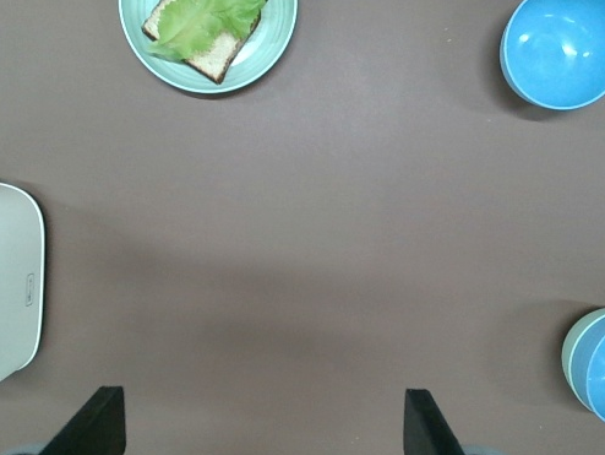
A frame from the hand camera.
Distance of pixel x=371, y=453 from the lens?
61.6 cm
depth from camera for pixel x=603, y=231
58.3 cm
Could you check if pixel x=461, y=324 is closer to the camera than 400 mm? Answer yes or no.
no
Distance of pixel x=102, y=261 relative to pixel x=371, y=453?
42.0 cm
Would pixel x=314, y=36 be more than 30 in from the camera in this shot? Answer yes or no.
no
